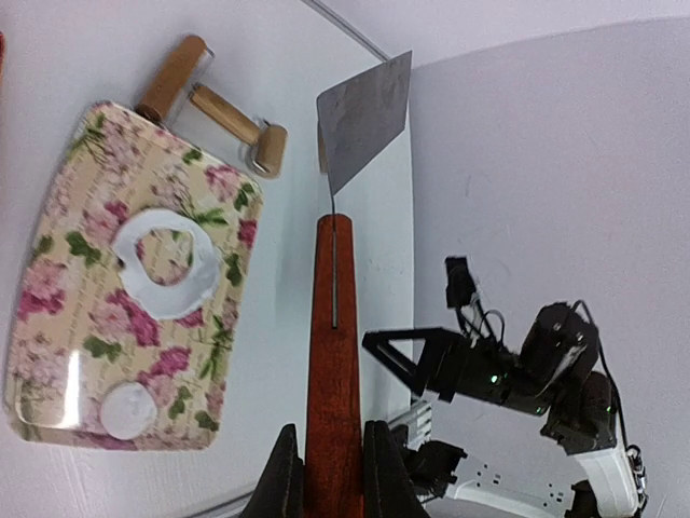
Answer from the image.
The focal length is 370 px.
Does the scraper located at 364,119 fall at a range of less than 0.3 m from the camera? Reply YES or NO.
YES.
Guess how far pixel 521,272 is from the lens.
0.616 m.
